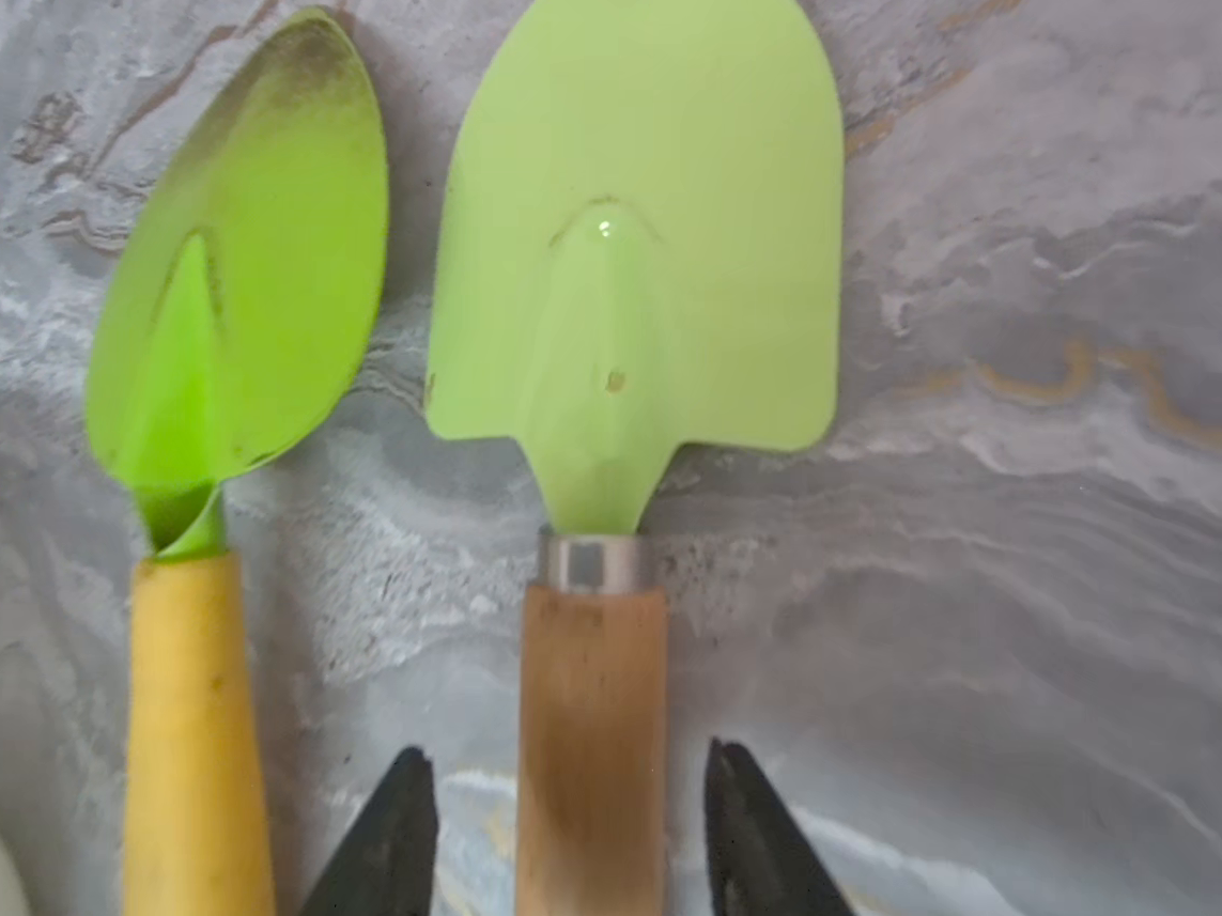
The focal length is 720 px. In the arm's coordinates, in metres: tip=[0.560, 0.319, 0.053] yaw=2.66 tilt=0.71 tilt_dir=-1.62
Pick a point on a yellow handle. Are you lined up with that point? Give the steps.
Yellow handle: pixel (195, 872)
Going straight down, the gripper lands at: (588, 783)
Gap right in the picture ≈ -0.065 m
Gap up in the picture ≈ -0.019 m
Picture right, in the arm's axes = (cos(yaw), sin(yaw)) = (cos(2.66), sin(2.66)) = (-0.886, 0.463)
Picture up, in the arm's axes = (-sin(yaw), cos(yaw)) = (-0.463, -0.886)
Move = gap right * picture right + gap up * picture up = -0.065 * (-0.886, 0.463) + (-0.019) * (-0.463, -0.886) = (0.066, -0.013) m
New position = tip + move = (0.560, 0.319) + (0.066, -0.013) = (0.626, 0.306) m
Length of the move = sqrt(0.066^2 + (-0.013)^2) = 0.067 m
Lined up (within 0.02 m)? 0.067 >= 0.02, so no
